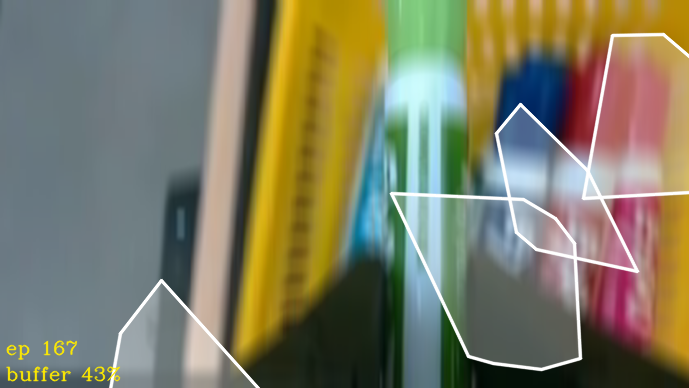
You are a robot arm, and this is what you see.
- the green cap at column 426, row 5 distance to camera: 11 cm
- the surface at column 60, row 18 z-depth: 146 cm
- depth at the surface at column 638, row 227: 13 cm
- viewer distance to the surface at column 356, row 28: 16 cm
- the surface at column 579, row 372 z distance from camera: 6 cm
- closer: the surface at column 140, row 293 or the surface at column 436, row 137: the surface at column 436, row 137
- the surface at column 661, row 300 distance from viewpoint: 13 cm
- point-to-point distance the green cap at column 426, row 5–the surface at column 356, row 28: 6 cm
